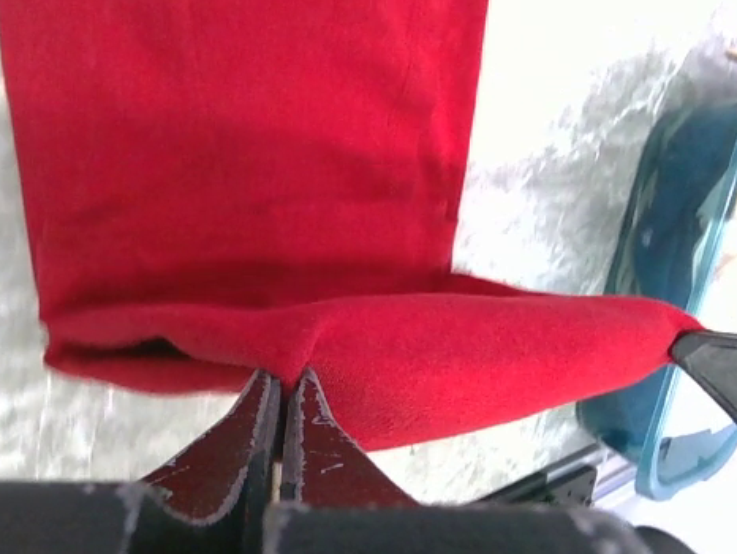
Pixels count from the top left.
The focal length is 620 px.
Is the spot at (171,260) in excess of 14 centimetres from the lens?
yes

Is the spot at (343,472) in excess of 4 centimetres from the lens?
yes

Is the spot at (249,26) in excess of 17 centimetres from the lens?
yes

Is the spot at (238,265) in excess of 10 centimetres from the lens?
yes

